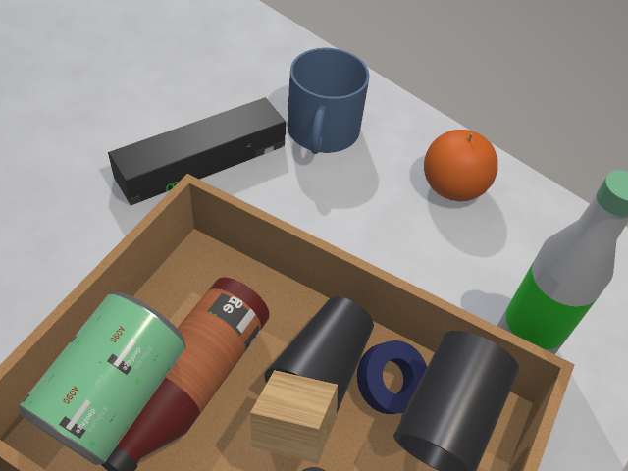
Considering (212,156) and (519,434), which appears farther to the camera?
(212,156)

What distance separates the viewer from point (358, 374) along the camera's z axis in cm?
59.5

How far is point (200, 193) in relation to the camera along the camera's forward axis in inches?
26.07

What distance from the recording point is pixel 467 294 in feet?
2.274

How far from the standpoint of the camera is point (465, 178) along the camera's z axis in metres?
0.719

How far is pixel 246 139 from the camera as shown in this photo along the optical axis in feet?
2.490

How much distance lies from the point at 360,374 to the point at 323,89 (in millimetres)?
396

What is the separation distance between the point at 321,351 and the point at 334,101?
0.306m

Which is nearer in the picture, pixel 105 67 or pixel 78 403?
pixel 78 403

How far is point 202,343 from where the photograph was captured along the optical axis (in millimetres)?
565

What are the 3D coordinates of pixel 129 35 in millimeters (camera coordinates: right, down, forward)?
(-253, -273, 915)

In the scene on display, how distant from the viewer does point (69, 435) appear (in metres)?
0.455

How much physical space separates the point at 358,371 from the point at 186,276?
20.4 centimetres

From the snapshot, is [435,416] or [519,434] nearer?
[435,416]

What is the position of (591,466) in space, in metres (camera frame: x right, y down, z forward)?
(0.245, 0.204, 0.590)

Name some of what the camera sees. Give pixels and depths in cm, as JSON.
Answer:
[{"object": "cup", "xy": [328, 345], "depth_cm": 56.6}, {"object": "bottle", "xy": [573, 266], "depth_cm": 52.8}, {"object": "block", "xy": [293, 416], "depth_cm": 50.1}]

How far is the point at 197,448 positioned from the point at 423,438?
7.93 inches

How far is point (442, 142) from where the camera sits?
2.406 ft
